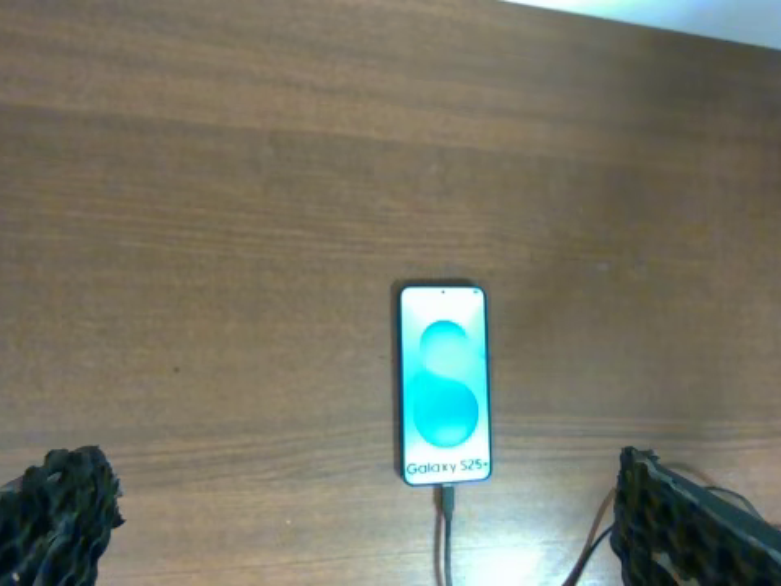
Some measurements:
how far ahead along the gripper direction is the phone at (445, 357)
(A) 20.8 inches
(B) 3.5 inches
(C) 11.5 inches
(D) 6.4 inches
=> (C)
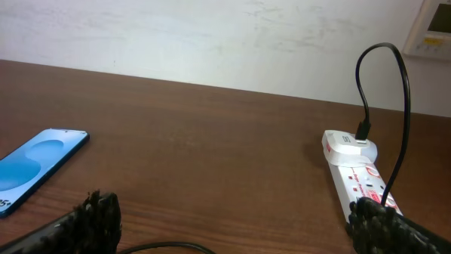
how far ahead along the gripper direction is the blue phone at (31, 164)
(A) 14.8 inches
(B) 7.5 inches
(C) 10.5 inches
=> (B)
